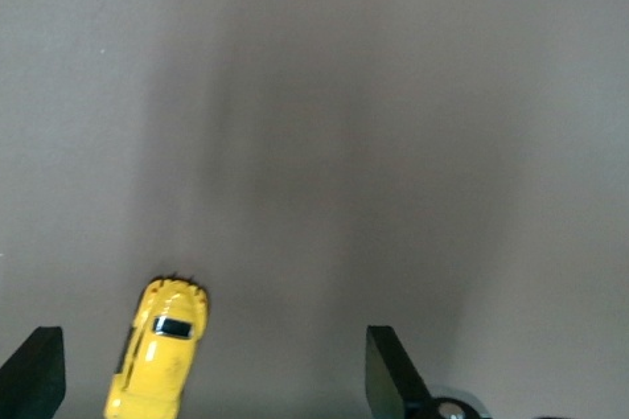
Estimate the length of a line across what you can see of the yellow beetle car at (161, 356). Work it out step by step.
Physical span: about 4.6 cm
Edges: (124, 344), (191, 366)
Span in the image = sqrt((191 - 124)^2 + (366 - 344)^2) = 71 px
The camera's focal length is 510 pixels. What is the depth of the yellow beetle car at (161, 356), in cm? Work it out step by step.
Distance from the camera = focal length * physical span / span in the image = 510 * 4.6 / 71 = 33.0 cm
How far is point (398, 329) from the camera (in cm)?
38.9
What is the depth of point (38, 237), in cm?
33.0
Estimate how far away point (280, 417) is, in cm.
38.4
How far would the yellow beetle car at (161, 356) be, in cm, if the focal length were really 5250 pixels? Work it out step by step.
Distance from the camera = focal length * physical span / span in the image = 5250 * 4.6 / 71 = 340.1 cm
